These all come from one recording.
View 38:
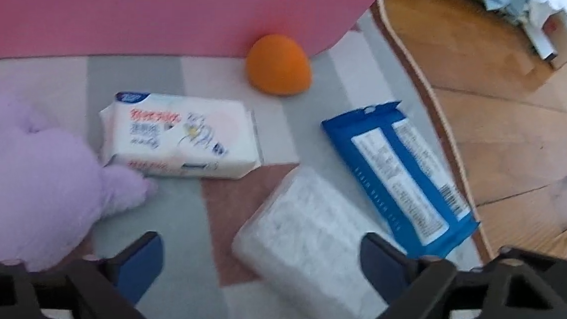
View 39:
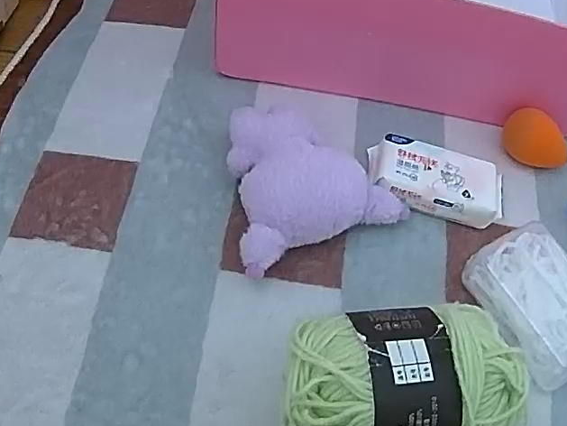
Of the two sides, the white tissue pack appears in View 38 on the left.
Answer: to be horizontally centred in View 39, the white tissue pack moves left.
